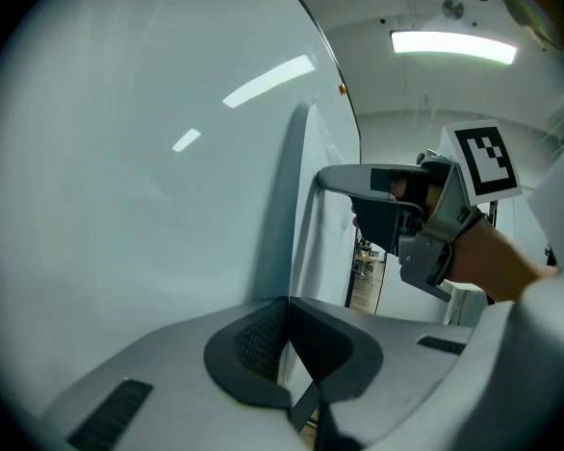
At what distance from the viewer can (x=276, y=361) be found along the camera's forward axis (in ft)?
0.27

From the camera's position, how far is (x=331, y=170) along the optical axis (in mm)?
134

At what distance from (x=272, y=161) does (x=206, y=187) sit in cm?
5.5

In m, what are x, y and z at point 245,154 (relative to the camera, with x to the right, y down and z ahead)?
(-0.022, -0.043, 0.081)

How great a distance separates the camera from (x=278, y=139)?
0.10 meters

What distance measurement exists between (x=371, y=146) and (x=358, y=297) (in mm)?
3201

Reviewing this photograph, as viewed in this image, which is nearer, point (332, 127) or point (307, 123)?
point (307, 123)

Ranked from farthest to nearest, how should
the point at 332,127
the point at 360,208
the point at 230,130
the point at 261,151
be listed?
the point at 332,127, the point at 360,208, the point at 261,151, the point at 230,130

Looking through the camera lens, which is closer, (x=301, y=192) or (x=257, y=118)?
(x=257, y=118)

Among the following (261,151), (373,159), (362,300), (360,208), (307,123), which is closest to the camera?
(261,151)

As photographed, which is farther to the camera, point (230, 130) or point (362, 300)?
point (362, 300)

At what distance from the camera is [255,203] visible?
92mm

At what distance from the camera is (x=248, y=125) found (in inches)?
3.13

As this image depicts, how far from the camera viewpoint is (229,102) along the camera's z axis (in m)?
0.07

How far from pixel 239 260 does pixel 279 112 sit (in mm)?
116

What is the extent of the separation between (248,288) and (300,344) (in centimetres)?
5.4

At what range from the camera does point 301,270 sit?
15.1 cm

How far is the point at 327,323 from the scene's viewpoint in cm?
6.5

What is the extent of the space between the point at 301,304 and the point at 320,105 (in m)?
0.24

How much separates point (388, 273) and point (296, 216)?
8.730 feet

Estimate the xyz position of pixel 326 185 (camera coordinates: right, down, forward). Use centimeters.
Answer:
(4.6, -4.2, 14.2)

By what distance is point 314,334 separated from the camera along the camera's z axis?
0.07 meters

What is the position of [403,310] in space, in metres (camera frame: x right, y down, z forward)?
(1.962, 1.384, 1.711)
